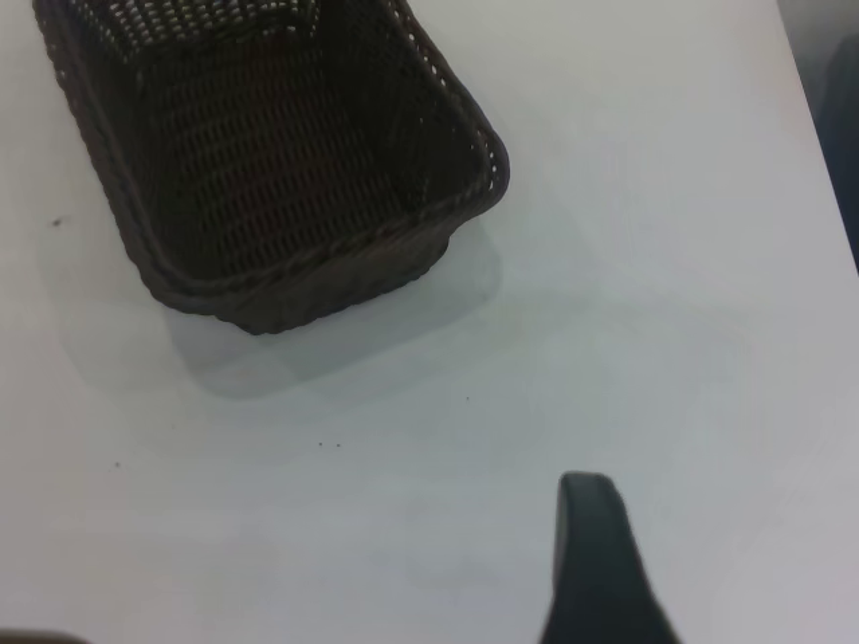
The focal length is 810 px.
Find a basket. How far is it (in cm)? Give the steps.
Pixel: (270, 303)
Edge pixels: (103, 189), (441, 53)
Apparent span = sqrt((441 - 103)^2 + (189 - 53)^2) = 364 px
True span ≈ 19.5 cm
Depth = focal length * true span / apparent span = 810 * 19.5 / 364 = 43.4 cm
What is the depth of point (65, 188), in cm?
53.0
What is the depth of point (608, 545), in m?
0.100
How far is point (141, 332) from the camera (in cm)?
48.2
